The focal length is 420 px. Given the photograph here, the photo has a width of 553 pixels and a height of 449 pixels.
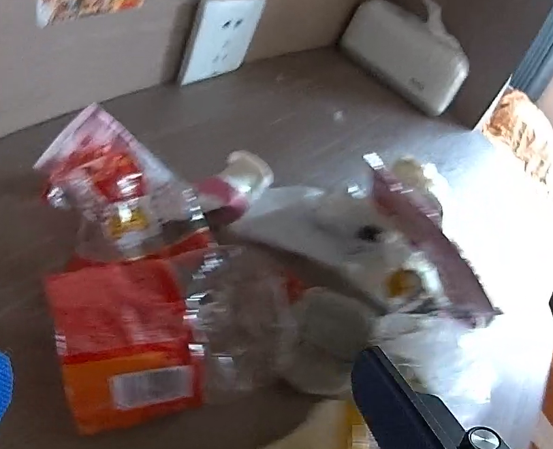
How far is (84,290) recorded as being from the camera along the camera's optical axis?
15.7cm

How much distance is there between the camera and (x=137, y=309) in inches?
6.34

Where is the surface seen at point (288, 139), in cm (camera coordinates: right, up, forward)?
(1.2, 7.4, 36.0)

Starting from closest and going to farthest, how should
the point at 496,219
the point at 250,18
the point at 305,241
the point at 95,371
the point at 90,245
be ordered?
the point at 95,371 < the point at 90,245 < the point at 305,241 < the point at 250,18 < the point at 496,219

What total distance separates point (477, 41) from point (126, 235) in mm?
575

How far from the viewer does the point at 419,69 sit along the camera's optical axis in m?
0.507

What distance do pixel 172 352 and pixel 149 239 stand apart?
7.4cm

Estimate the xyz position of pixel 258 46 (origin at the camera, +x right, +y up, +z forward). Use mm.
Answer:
(-12, 189, 419)

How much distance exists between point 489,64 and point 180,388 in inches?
23.84

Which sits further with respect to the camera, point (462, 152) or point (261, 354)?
point (462, 152)

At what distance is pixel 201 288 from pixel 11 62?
181mm

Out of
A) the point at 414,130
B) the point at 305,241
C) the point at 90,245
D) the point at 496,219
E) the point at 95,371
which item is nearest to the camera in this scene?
the point at 95,371

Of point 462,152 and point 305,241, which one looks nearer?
point 305,241

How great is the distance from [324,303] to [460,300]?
7.2 centimetres

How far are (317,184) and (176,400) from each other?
21.7cm

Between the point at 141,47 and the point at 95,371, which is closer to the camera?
the point at 95,371

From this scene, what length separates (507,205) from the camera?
0.488 meters

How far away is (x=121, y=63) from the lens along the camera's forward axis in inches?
11.24

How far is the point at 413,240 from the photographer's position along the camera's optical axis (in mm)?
216

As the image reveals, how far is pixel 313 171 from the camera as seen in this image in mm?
344

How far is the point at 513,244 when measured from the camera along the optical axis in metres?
0.430

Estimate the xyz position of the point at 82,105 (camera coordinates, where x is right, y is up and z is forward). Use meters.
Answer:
(-0.143, 0.092, 0.283)

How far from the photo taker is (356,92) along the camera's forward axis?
1.596 feet
